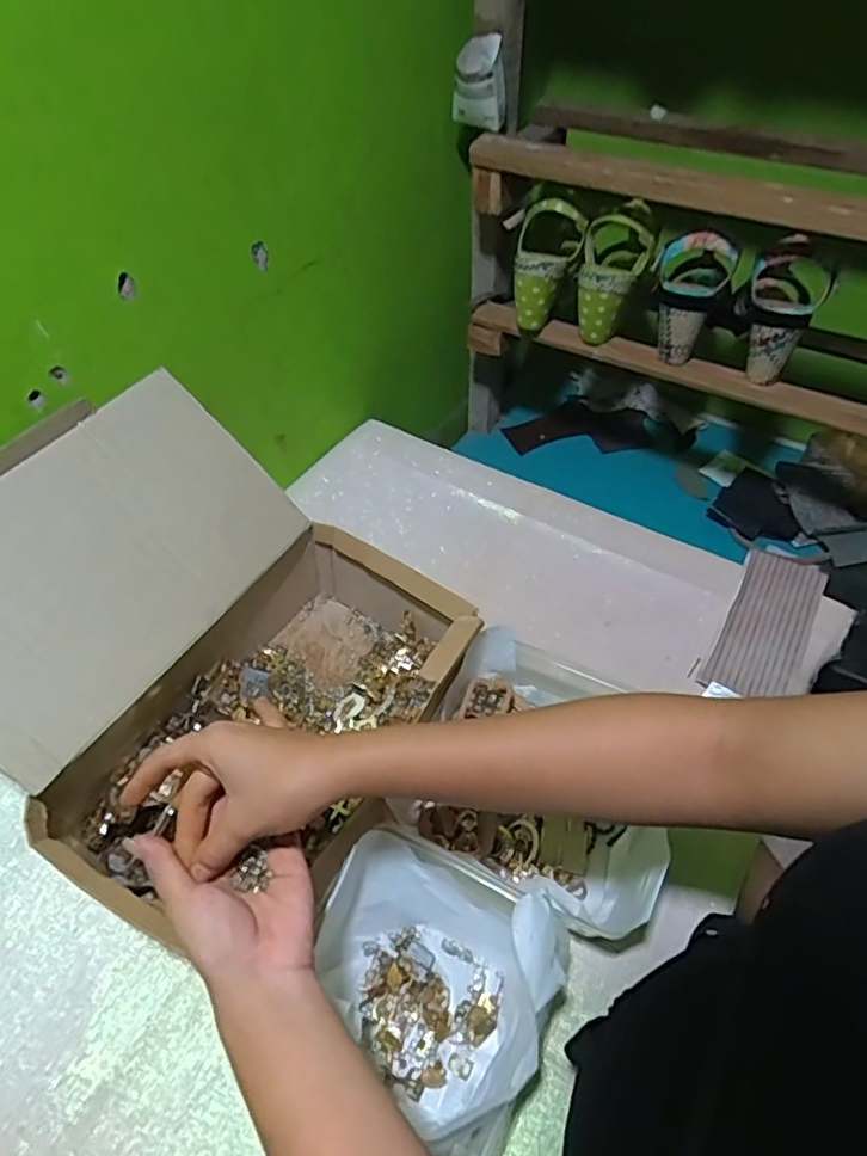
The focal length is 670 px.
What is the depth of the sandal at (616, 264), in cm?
78.5
